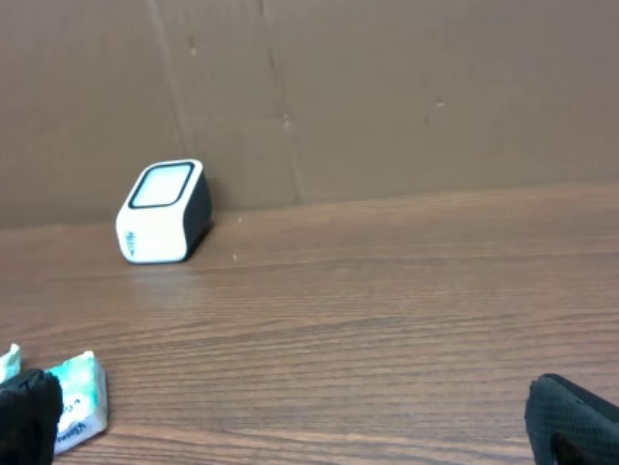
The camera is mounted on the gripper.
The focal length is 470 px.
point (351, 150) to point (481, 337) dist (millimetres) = 317
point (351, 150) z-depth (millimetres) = 610
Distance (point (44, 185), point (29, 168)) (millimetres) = 34
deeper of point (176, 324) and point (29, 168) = point (29, 168)
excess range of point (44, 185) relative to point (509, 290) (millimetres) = 334
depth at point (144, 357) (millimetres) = 411
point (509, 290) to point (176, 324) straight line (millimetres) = 302
